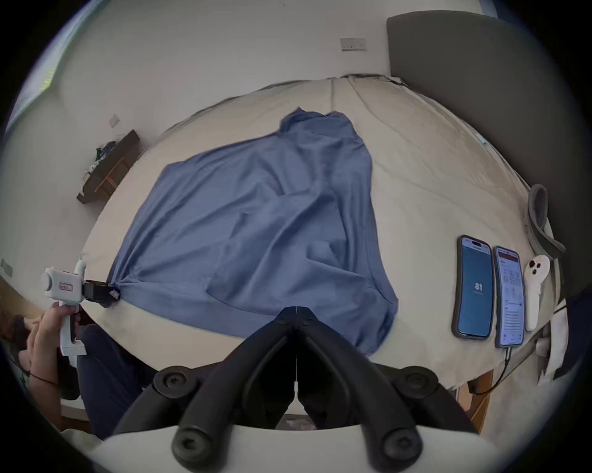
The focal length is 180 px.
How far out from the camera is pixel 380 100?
0.492m

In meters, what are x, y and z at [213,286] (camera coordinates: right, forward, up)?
(-0.123, 0.238, -0.075)

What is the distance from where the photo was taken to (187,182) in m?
0.421

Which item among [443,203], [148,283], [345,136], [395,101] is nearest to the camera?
[443,203]

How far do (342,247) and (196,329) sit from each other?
0.811ft

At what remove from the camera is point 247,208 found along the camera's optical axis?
0.304 m

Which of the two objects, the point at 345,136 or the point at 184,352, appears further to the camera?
the point at 345,136

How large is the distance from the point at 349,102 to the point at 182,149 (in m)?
0.721

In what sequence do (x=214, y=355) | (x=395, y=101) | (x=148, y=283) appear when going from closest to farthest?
(x=214, y=355), (x=148, y=283), (x=395, y=101)

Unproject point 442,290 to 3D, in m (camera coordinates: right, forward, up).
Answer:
(0.192, 0.170, -0.070)

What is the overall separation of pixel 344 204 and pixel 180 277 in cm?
30.4

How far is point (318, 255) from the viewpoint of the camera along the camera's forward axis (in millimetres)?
228

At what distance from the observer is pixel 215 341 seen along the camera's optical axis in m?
0.201

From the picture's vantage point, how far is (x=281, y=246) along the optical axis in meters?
0.246

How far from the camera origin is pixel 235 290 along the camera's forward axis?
0.751 feet

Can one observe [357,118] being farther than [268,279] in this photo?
Yes

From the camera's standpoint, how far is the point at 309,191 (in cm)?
28.6

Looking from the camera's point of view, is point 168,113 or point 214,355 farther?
point 168,113

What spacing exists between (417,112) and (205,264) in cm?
76.3

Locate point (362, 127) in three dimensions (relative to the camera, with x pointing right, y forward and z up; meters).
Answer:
(0.176, 0.387, 0.290)

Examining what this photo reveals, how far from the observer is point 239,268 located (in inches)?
9.65

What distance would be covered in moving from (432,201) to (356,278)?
0.644ft

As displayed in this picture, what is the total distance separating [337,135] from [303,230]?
267 millimetres
